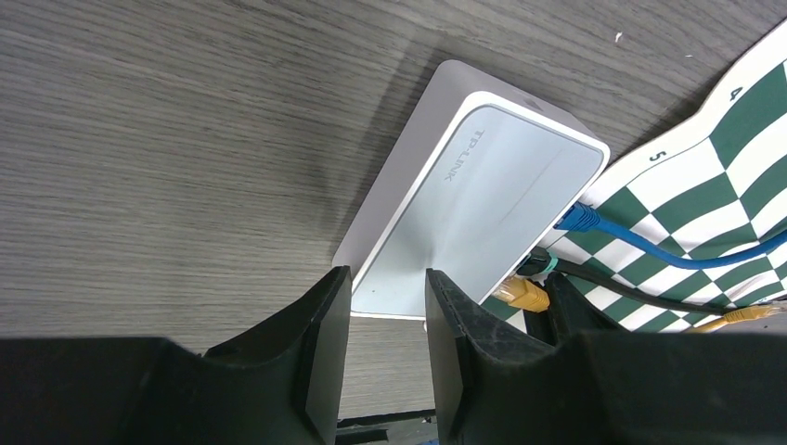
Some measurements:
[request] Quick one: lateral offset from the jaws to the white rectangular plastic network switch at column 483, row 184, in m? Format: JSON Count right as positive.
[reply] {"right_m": 0.033}
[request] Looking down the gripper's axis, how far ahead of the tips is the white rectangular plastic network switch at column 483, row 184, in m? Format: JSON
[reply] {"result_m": 0.014}
